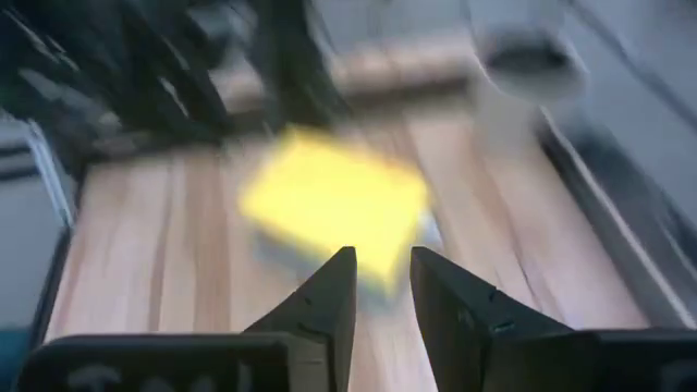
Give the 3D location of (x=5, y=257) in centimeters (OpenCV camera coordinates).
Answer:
(-48.5, 8.4, 49.3)

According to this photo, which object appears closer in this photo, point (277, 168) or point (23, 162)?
point (277, 168)

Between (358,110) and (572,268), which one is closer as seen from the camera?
(572,268)

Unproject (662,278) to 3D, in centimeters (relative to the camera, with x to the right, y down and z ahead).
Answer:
(37.6, 9.7, 42.2)

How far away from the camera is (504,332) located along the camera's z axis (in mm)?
58

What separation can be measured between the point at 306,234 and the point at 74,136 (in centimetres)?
41.3

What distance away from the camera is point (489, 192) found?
0.52 meters

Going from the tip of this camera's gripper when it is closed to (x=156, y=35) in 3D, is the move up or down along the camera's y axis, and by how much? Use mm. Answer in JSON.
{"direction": "up", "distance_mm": 145}

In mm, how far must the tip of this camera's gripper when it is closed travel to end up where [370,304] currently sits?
346

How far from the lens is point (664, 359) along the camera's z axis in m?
0.04

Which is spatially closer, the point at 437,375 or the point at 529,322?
the point at 529,322

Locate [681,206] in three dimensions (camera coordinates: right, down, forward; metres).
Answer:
(0.452, 0.012, 0.480)

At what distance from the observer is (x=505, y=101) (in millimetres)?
464

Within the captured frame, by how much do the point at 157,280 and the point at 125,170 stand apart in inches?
8.53

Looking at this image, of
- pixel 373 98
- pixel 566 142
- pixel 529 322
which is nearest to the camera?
pixel 529 322

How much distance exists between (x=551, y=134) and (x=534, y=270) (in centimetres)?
23.1

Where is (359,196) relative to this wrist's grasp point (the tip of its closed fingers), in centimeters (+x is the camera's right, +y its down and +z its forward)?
(0.0, -2.0, 31.4)

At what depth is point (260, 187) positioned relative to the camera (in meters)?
0.42

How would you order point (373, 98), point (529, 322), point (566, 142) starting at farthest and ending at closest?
point (373, 98) > point (566, 142) > point (529, 322)

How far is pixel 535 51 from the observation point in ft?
1.57

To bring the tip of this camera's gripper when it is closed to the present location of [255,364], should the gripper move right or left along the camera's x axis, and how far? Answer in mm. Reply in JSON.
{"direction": "left", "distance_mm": 20}

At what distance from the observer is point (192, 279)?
0.46 metres

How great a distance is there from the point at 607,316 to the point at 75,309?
0.66 m

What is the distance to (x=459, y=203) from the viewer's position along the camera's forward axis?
509 millimetres

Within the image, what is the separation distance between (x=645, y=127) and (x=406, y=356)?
0.53 meters

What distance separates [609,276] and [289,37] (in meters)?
0.51

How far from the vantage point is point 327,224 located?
1.321ft
